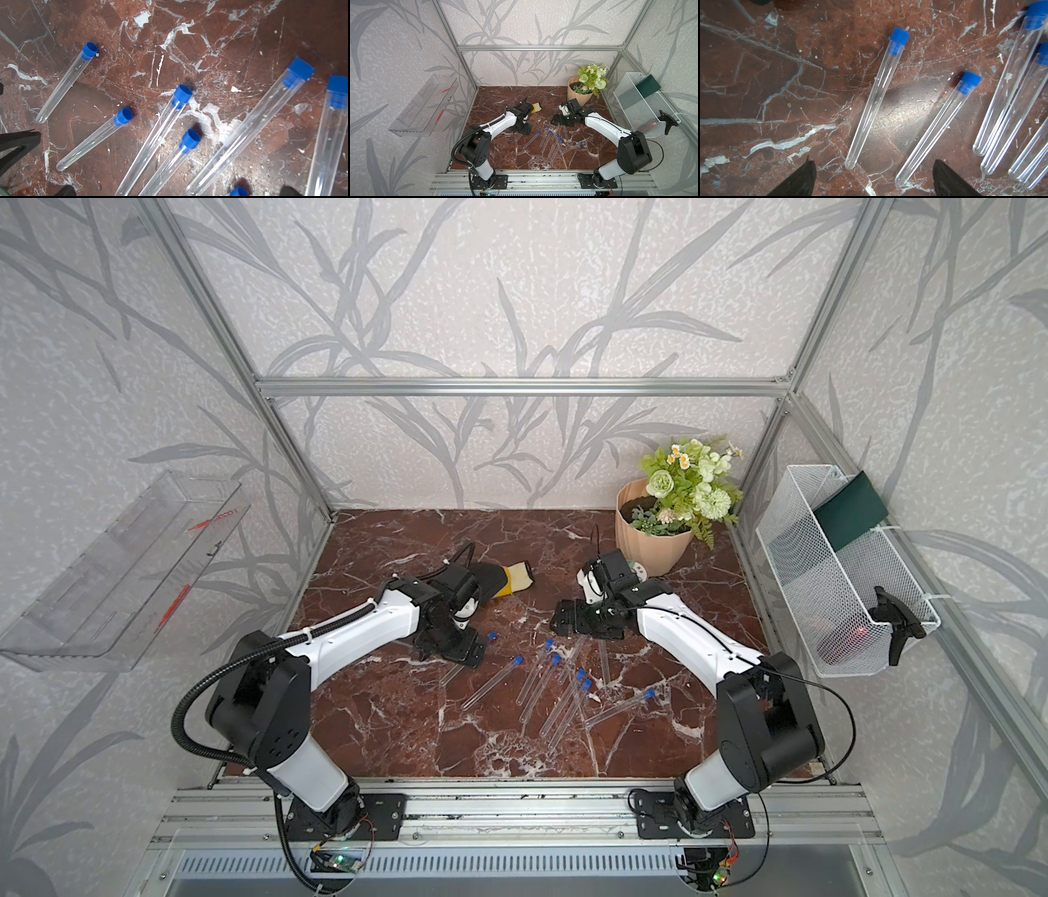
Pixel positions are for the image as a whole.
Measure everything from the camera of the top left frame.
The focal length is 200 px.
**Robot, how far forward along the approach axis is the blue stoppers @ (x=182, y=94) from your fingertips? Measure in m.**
0.10 m

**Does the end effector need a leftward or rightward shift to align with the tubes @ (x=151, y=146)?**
left

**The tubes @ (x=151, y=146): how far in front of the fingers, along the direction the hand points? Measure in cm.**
11 cm

